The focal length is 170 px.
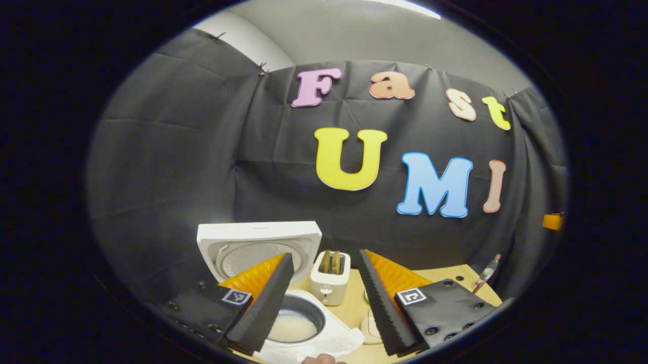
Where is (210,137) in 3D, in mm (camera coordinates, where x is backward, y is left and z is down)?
(-685, 632, -287)

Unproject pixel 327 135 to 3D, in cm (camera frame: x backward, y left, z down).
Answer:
(-77.3, -1.2, -27.7)

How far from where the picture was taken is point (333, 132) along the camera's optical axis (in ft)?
2.508

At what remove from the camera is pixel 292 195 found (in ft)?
2.705

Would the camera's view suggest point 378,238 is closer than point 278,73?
Yes

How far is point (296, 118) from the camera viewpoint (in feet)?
2.745

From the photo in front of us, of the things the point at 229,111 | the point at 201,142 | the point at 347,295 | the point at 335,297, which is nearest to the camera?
the point at 335,297

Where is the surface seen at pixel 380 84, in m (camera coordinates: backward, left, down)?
(-0.702, -0.304, -0.629)

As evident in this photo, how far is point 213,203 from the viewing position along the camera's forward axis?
75.3cm

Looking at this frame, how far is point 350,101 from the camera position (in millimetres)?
754

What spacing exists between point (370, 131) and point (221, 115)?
2.761 ft

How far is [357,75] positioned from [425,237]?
1.074 metres

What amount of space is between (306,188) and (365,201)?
0.978 feet

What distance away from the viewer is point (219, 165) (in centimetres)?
77.7

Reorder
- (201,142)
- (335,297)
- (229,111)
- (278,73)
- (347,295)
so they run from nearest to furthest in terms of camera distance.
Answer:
(335,297), (347,295), (201,142), (229,111), (278,73)

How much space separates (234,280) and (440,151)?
2.761 feet

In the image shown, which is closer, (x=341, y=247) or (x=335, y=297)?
(x=335, y=297)

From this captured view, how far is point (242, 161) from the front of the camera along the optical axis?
0.907 m

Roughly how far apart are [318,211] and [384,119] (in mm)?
616

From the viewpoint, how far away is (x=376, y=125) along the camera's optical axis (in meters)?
0.715

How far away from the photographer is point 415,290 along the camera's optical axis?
6.6 centimetres

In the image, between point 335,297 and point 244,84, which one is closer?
point 335,297

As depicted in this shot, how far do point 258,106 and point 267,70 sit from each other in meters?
0.479
